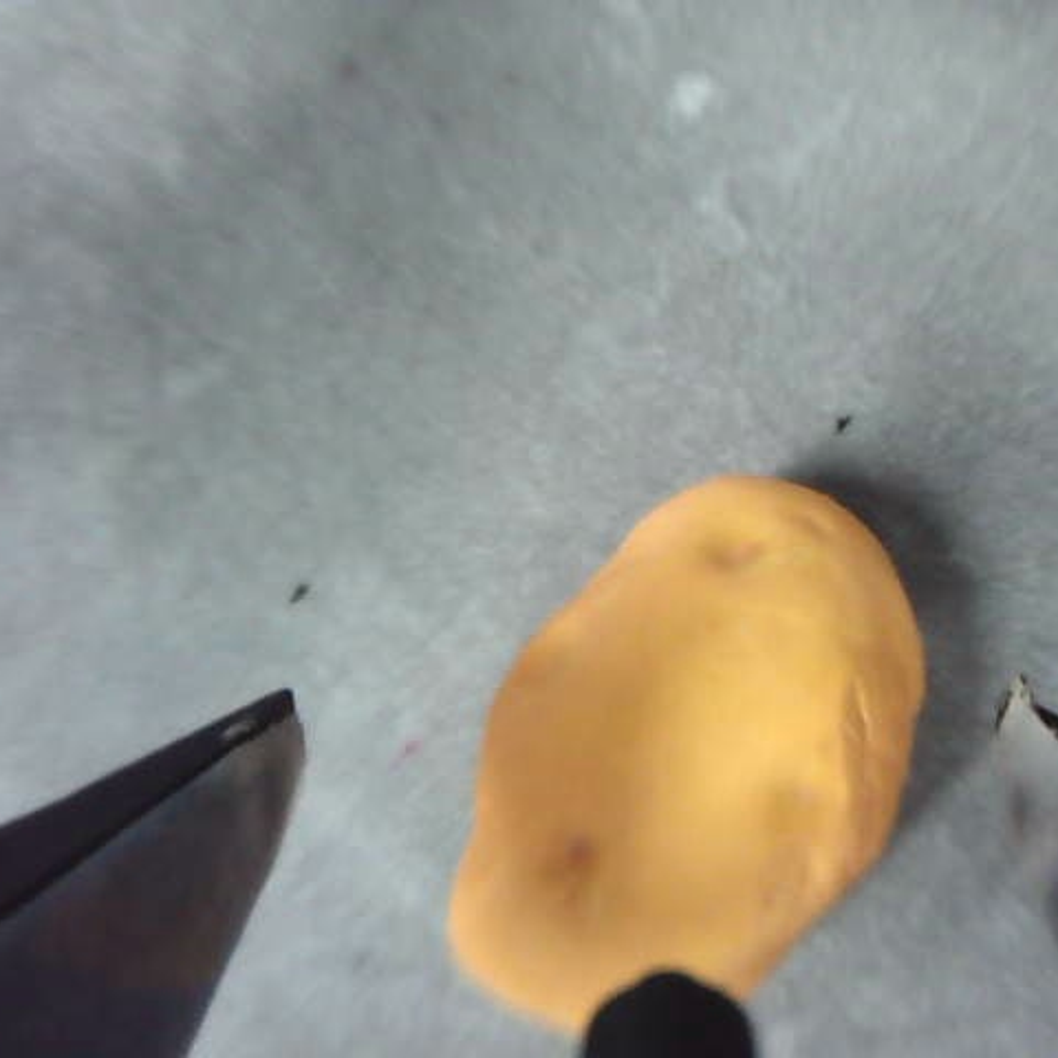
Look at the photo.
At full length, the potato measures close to 9 cm.
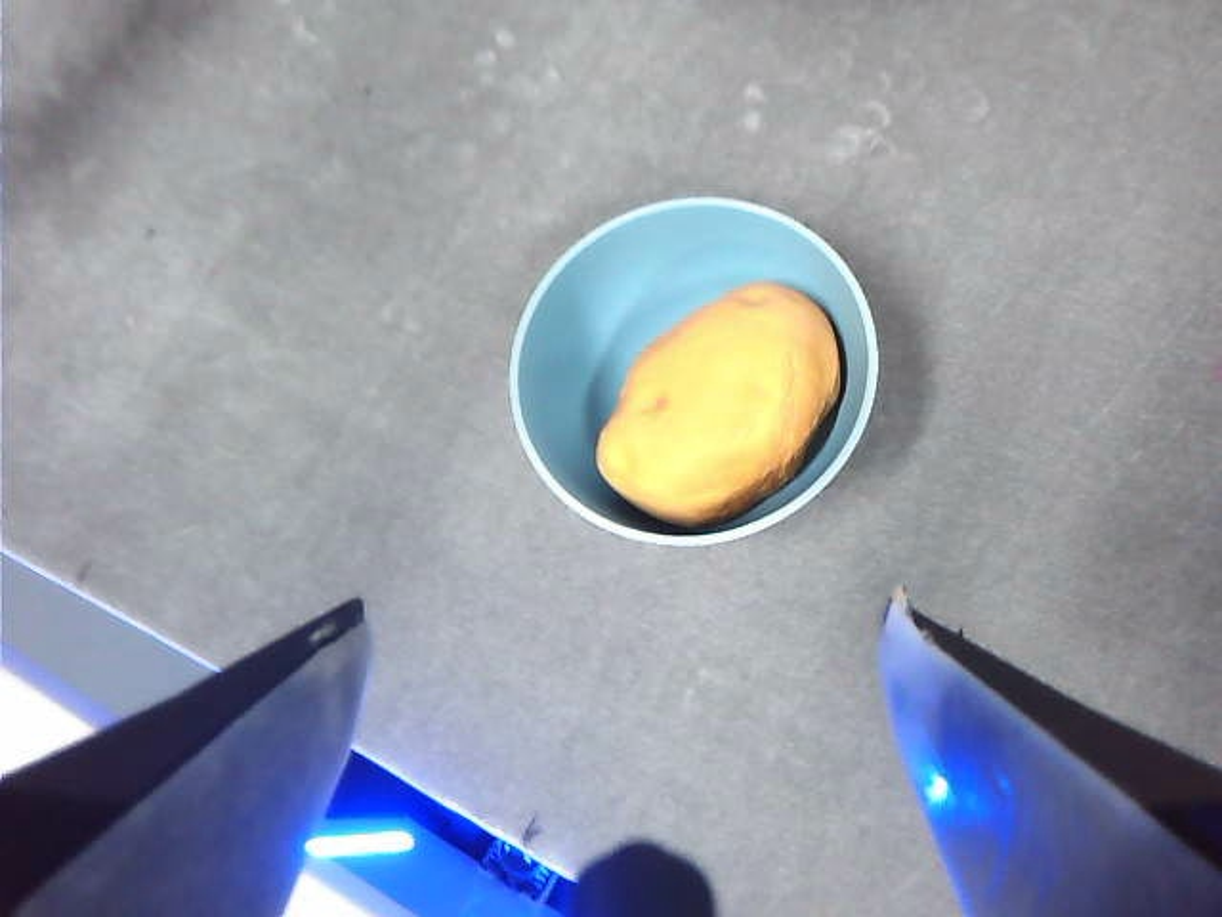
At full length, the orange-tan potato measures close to 9 cm.
